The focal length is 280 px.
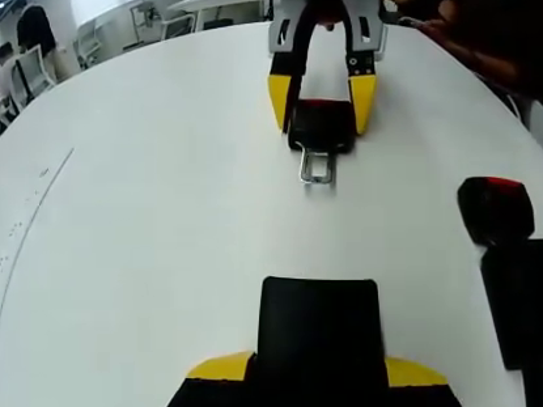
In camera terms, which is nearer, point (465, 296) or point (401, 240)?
point (465, 296)

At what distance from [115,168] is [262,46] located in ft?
1.023

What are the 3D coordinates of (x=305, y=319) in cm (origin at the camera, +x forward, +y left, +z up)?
(9.8, -1.2, -4.4)

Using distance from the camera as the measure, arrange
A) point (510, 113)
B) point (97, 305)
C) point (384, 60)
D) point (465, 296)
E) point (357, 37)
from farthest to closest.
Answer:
1. point (384, 60)
2. point (510, 113)
3. point (357, 37)
4. point (97, 305)
5. point (465, 296)

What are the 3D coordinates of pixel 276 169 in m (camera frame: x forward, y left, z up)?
(0.206, -0.004, 0.025)

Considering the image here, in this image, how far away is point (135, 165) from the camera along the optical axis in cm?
23.7

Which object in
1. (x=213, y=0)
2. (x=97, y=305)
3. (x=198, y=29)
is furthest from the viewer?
(x=198, y=29)

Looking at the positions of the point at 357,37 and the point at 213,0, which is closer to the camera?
the point at 357,37

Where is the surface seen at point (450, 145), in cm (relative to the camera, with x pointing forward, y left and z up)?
(20.7, -15.8, 5.5)

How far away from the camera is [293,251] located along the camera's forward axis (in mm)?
159

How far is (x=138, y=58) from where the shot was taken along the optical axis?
51.2cm

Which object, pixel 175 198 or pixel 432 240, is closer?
pixel 432 240

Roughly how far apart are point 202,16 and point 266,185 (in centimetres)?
195.2

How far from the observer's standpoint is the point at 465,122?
23.1 cm

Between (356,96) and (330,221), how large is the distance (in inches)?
4.14

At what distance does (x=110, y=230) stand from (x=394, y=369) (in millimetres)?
206

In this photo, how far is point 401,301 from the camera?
0.130 metres

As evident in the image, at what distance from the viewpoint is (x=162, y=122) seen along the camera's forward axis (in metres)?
0.279

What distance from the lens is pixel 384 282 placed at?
5.46 inches

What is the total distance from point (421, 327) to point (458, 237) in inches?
2.71

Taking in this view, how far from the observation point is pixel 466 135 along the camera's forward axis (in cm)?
21.7

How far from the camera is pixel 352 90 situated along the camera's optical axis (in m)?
0.199

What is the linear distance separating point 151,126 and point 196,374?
26.7 cm
